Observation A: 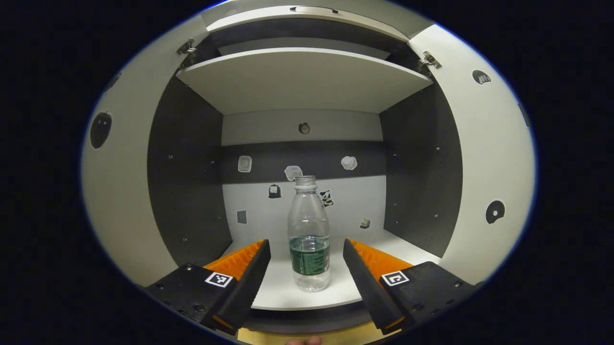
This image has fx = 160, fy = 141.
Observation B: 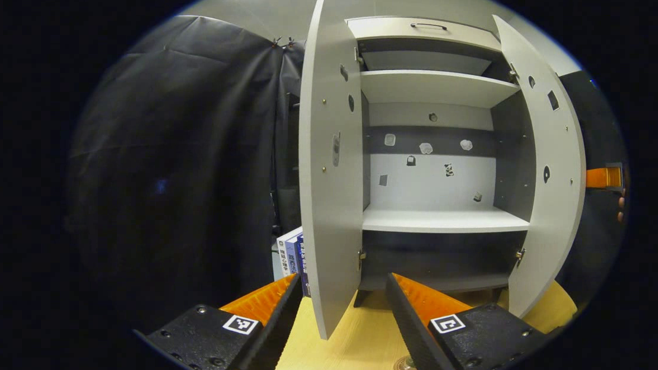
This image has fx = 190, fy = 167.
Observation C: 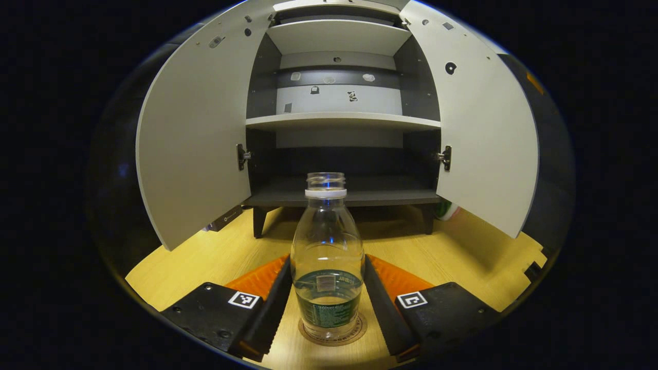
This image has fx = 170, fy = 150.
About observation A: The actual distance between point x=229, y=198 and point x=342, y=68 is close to 43.8 centimetres.
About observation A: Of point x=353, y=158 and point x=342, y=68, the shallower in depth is point x=342, y=68.
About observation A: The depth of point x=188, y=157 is 22.0 centimetres.
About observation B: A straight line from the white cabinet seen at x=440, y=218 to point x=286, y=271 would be 50.7 centimetres long.
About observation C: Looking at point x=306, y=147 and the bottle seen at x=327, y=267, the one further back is point x=306, y=147.
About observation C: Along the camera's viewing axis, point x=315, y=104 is 53.9 centimetres out.
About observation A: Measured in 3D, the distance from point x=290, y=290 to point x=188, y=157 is 33.2 centimetres.
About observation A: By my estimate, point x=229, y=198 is 37.5 centimetres from the camera.
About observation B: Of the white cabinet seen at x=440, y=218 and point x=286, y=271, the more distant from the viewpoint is point x=286, y=271.
